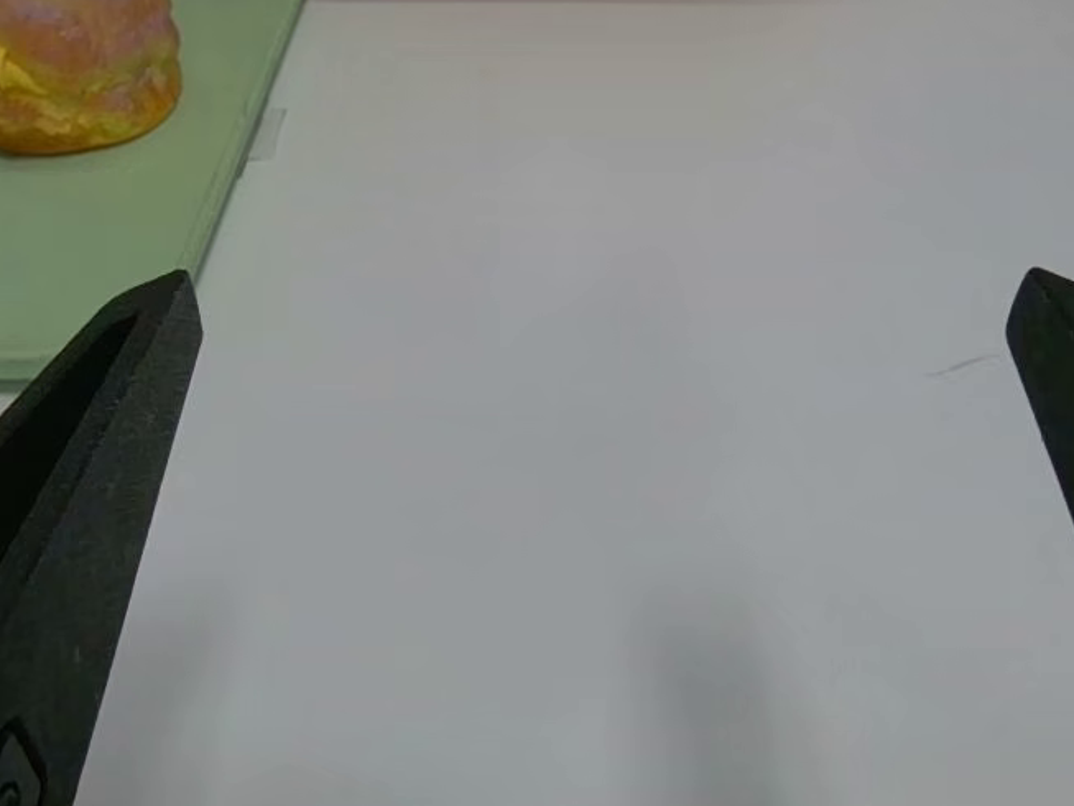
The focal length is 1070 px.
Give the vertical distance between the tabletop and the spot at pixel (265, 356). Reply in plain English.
It's 0mm up.
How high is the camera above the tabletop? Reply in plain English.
It's 186mm up.
